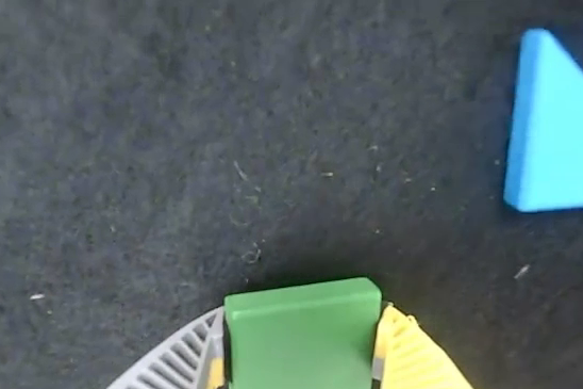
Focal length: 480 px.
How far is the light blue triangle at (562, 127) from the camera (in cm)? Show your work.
Real size ≈ 3.2 cm
Opposite edges: (562, 46), (562, 209)
Apparent size = 209 - 46 = 163 px
Distance from the camera = focal length × real size / apparent size = 480 × 3.2 / 163 = 9.4 cm
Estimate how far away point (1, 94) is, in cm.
9.6
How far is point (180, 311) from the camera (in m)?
0.12
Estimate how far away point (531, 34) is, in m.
0.09
